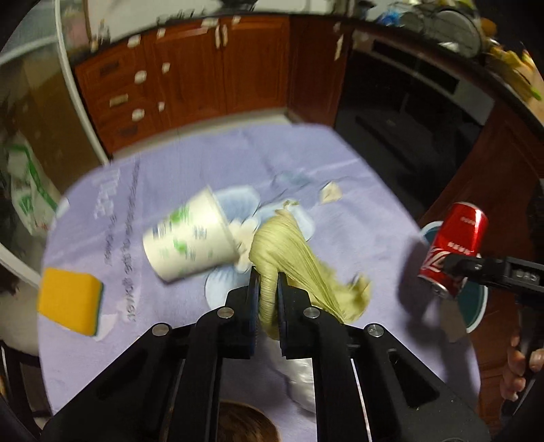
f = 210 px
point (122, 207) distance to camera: 257 mm
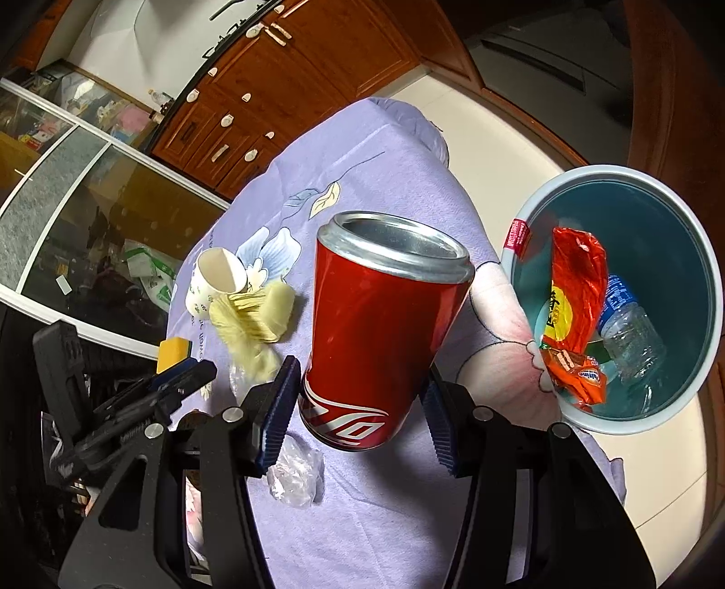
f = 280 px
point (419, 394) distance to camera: 108 mm
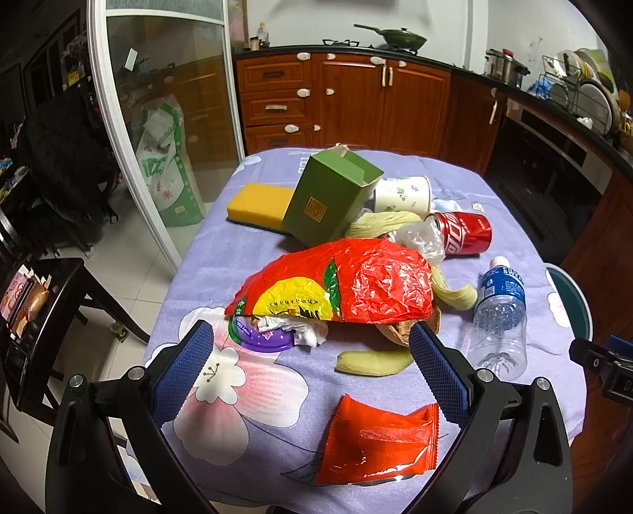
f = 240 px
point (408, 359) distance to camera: 204 mm
